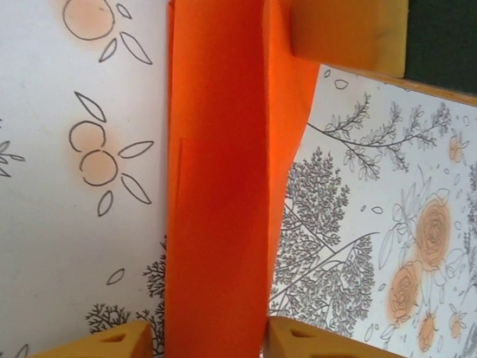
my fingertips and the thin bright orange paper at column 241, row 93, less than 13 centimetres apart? yes
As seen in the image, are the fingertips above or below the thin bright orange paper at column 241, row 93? below
